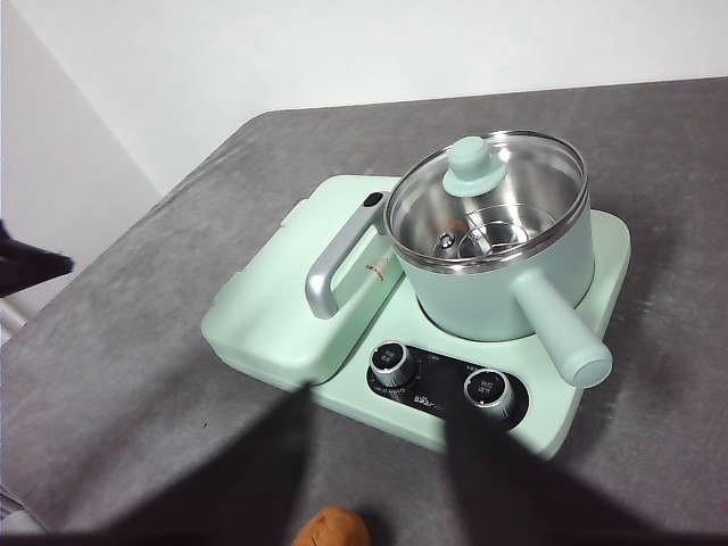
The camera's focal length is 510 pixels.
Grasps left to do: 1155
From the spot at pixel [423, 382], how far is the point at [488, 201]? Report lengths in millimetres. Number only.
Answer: 149
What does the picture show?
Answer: A mint green electric cooker with two knobs, a closed griddle-like side and a glass-lidded pot sits on a dark grey surface, with an orange-brown object in front.
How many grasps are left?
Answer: 1155 grasps
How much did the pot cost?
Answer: Can't tell from the photo.
